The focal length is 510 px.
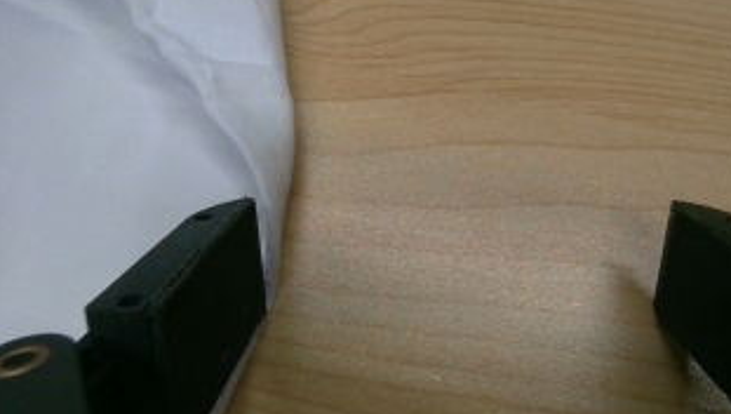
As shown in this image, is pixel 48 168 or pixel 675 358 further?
pixel 48 168

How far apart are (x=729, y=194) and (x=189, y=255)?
11.1 centimetres

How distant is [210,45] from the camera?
4.83 inches

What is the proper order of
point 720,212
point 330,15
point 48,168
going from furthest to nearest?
point 330,15 → point 48,168 → point 720,212

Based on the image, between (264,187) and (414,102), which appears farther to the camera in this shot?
(414,102)

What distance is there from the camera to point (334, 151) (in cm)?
12.1

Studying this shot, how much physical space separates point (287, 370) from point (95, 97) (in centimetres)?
8.5

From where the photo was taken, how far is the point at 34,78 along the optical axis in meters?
0.136

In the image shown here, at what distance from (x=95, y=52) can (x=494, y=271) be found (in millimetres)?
116

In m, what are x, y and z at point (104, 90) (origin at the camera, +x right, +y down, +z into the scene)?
(-0.064, -0.029, 0.133)

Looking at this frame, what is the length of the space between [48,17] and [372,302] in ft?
0.392

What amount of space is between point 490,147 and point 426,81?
25 mm

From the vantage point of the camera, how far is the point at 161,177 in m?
0.119

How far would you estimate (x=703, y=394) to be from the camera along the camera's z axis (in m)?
0.089

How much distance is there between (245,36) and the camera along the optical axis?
4.79 inches

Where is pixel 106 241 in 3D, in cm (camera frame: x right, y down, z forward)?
(-5.4, 0.7, 11.3)

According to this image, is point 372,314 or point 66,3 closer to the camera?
point 372,314

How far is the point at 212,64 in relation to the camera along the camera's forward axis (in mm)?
119

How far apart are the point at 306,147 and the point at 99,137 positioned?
4.9cm

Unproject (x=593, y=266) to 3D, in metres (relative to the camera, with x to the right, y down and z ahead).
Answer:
(0.047, 0.012, 0.102)

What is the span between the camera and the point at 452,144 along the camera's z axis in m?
0.119

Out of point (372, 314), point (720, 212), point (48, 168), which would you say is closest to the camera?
point (720, 212)

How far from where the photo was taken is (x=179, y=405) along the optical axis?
6.5 centimetres
